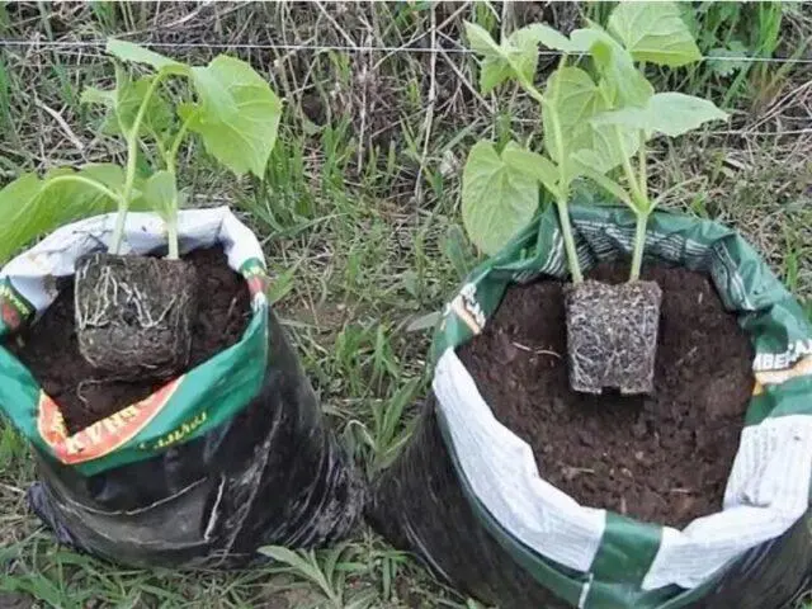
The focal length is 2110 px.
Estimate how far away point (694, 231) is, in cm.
154.3
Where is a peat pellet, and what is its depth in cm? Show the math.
Location: (612, 335)
Endpoints: (610, 387), (613, 286)
Size in pixels = sqrt((613 - 610)^2 + (387 - 286)^2) = 101 px
Physical size ≈ 7.2 cm
Distance = focal length * physical size / size in pixels = 2110 * 7.2 / 101 = 150.4 cm
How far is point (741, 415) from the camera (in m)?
1.511
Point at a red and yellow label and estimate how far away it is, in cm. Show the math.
Location: (100, 429)
Endpoints: (43, 439), (182, 379)
Size in pixels = sqrt((182 - 43)^2 + (439 - 379)^2) = 151 px
Physical size ≈ 10.7 cm
Distance = focal length * physical size / size in pixels = 2110 * 10.7 / 151 = 149.5 cm
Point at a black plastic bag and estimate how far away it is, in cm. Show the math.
Location: (216, 486)
Endpoints: (53, 529), (340, 451)
Size in pixels = sqrt((340 - 53)^2 + (529 - 451)^2) = 297 px
Physical size ≈ 22.6 cm
Distance = focal length * physical size / size in pixels = 2110 * 22.6 / 297 = 160.6 cm
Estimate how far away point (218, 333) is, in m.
1.575
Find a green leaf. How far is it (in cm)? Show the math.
Location: (665, 114)
Endpoints: (593, 119), (725, 112)
Size in pixels = sqrt((725 - 593)^2 + (119 - 112)^2) = 132 px
Physical size ≈ 8.8 cm
Distance = focal length * physical size / size in pixels = 2110 * 8.8 / 132 = 140.7 cm
